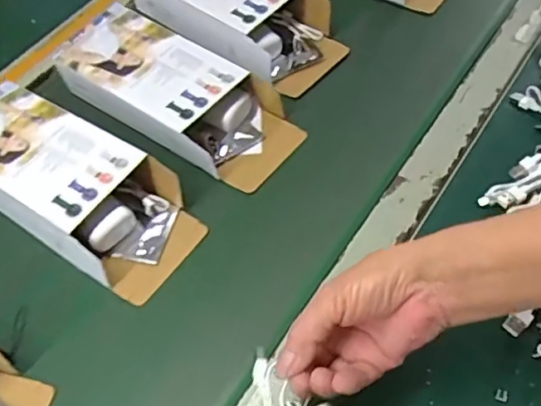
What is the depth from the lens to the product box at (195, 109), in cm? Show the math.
Opposite edges: (77, 34), (288, 157)
Real size across the line of sight ~ 24.3 cm
Size in pixels = sqrt((288 - 77)**2 + (157 - 34)**2) = 244 px
Focal length ~ 570 px
Distance = focal length * real size / size in pixels = 570 * 24.3 / 244 = 56.8 cm
